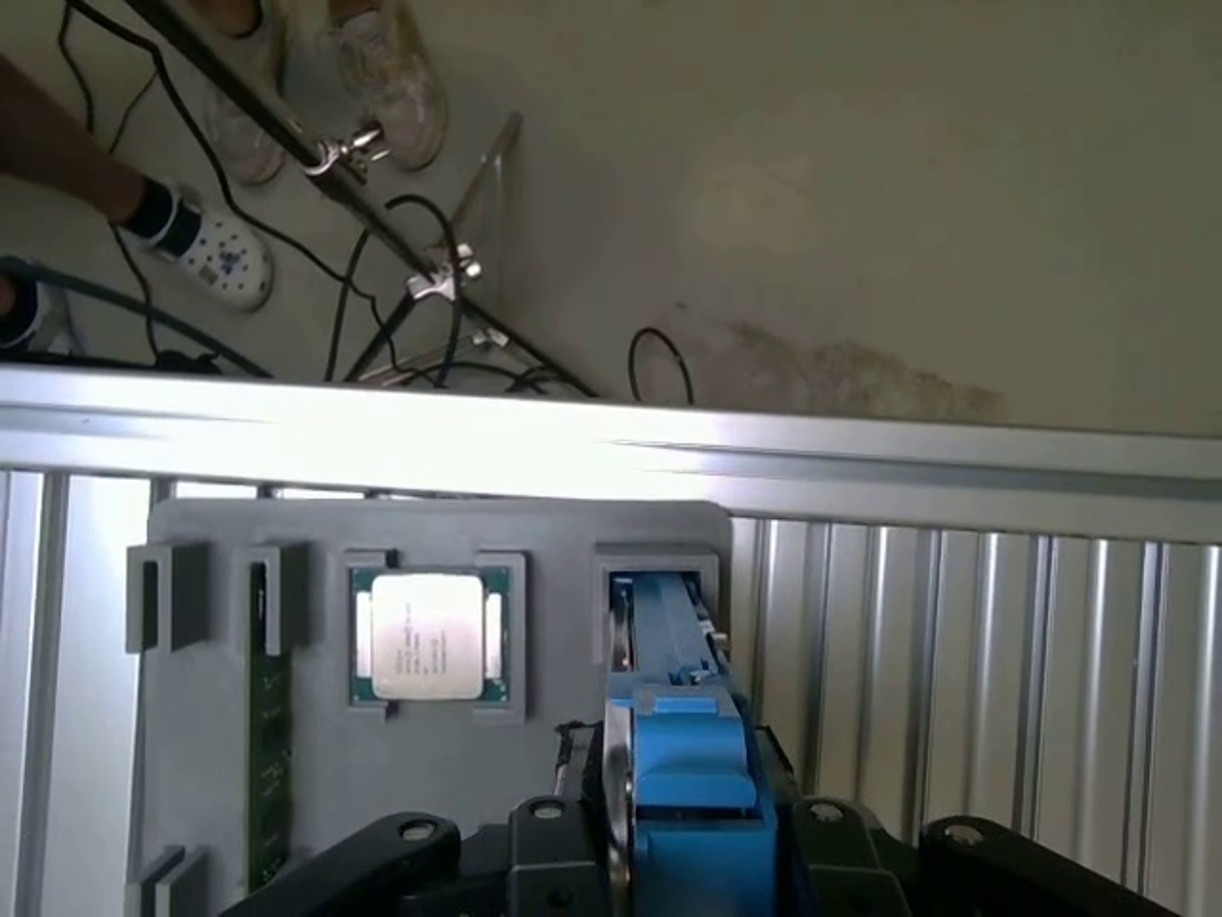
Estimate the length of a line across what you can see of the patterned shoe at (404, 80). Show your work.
Actual size ~ 12.0 cm
Edges: (359, 99), (432, 70)
Size in pixels = sqrt((432 - 359)**2 + (99 - 70)**2) = 79 px
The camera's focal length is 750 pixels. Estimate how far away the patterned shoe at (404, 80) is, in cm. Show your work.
Distance from the camera = focal length * actual size / size in pixels = 750 * 12.0 / 79 = 113.9 cm
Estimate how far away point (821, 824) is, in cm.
10.1
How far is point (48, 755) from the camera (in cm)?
27.1
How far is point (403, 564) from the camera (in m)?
0.26
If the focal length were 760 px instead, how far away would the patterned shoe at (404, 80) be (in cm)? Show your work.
Distance from the camera = focal length * actual size / size in pixels = 760 * 12.0 / 79 = 115.4 cm
